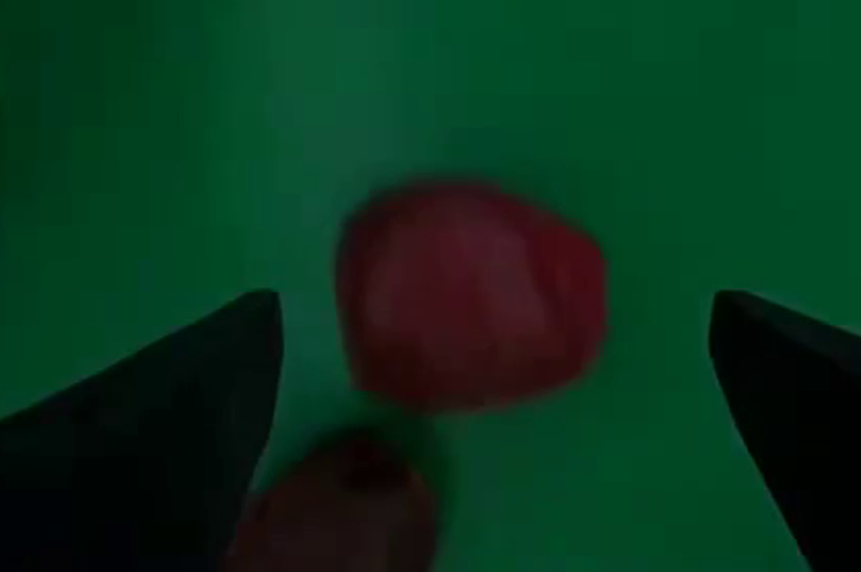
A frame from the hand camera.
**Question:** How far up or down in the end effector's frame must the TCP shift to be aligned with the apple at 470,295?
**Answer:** down by 4.4 cm

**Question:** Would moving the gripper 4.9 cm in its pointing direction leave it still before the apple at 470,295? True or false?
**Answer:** true

